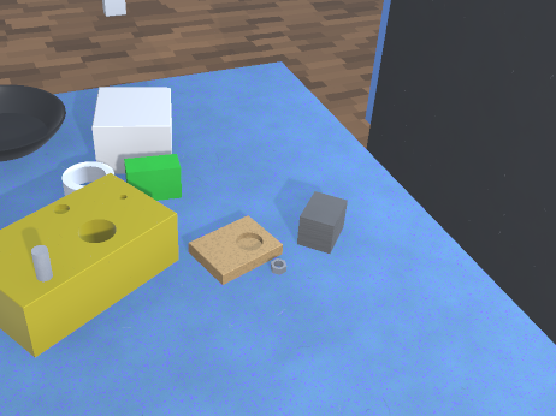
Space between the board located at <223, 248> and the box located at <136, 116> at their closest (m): 0.11 m
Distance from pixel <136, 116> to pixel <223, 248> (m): 0.18 m
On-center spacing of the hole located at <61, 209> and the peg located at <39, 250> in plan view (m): 0.08 m
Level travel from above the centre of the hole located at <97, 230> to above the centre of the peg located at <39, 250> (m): 0.06 m
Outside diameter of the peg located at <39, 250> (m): 0.01 m
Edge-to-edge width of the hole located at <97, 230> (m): 0.03 m
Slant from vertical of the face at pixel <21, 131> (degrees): 90 deg
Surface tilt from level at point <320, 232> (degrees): 90 deg
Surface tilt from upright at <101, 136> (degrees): 0 deg
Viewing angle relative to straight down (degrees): 52 deg
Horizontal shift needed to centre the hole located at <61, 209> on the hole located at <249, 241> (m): 0.16 m
